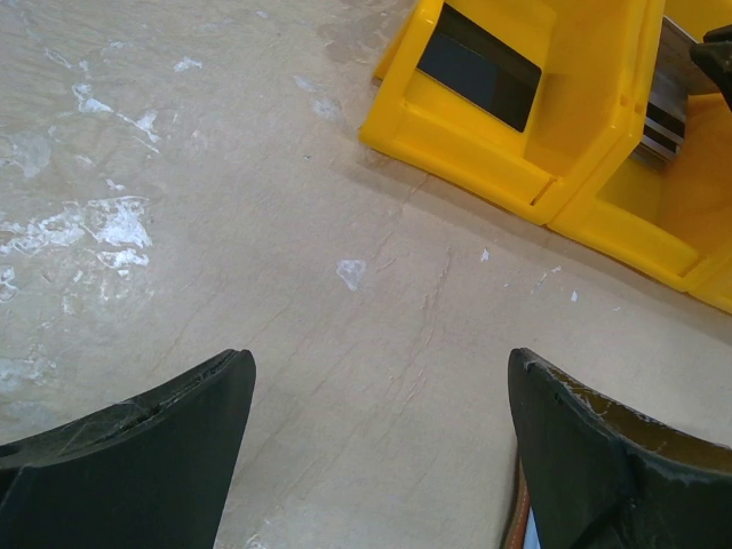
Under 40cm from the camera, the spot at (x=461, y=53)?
Yep.

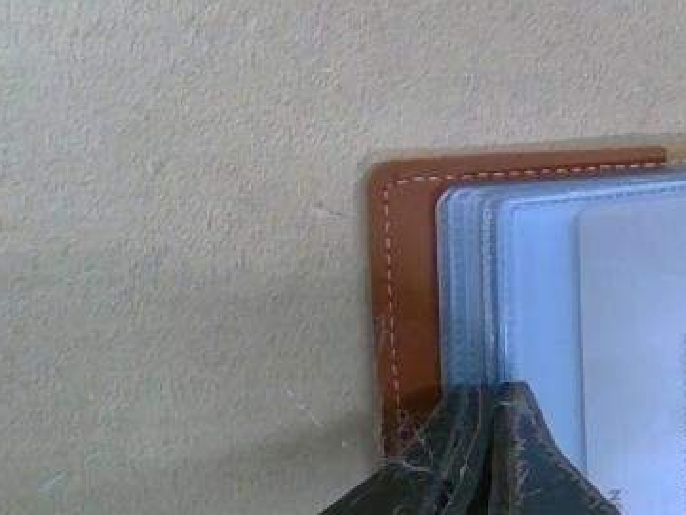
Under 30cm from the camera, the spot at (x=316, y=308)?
Yep.

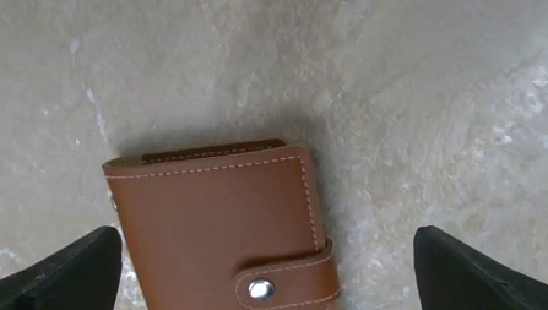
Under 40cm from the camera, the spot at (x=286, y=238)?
Yep.

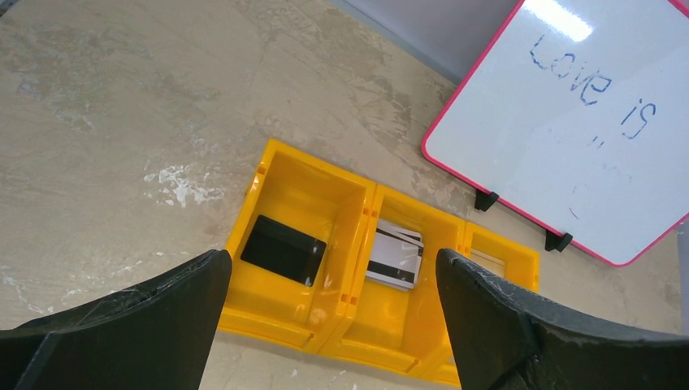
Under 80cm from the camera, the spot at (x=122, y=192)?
Yep.

